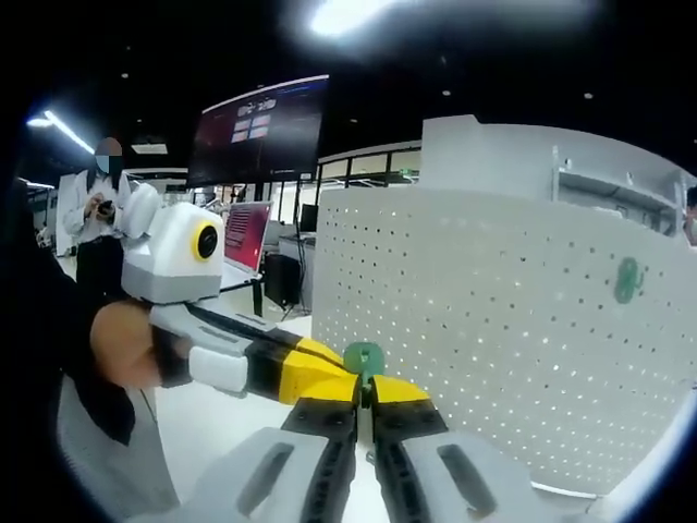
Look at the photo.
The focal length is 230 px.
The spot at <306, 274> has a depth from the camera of 261 centimetres.
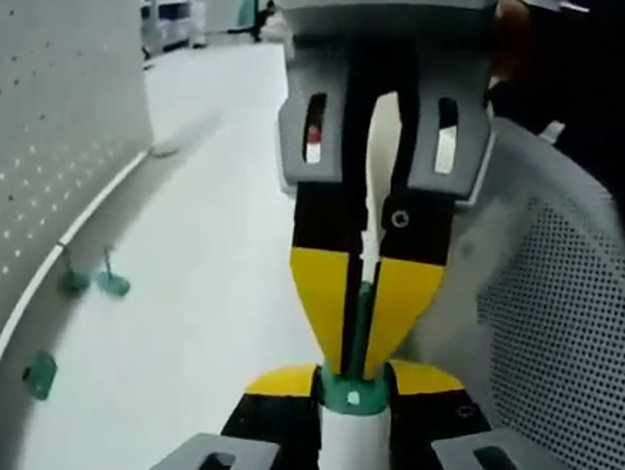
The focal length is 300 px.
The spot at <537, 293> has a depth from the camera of 15 centimetres.
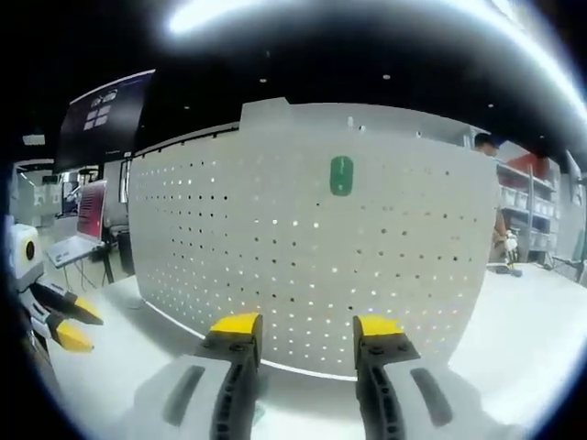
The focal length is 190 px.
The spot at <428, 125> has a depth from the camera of 212 centimetres.
